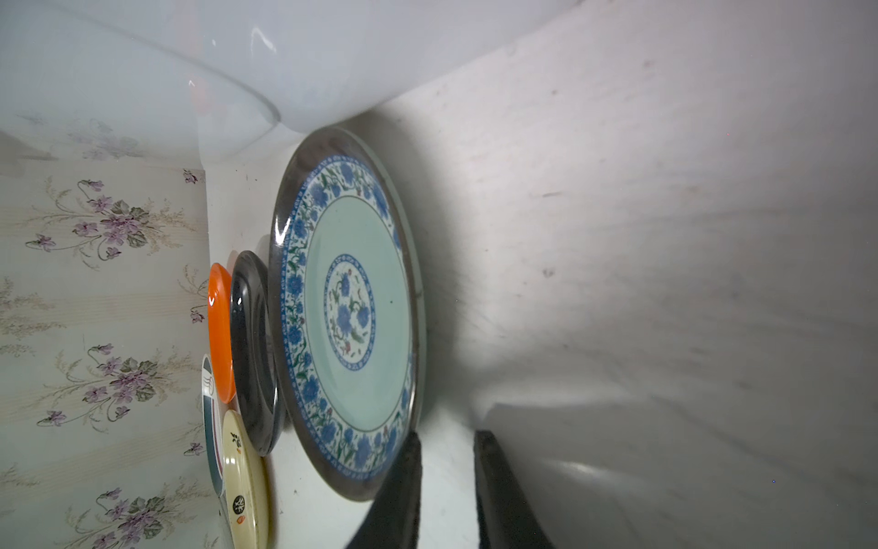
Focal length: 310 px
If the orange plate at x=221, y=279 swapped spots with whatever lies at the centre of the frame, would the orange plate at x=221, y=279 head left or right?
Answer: right
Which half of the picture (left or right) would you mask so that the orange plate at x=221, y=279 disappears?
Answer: left
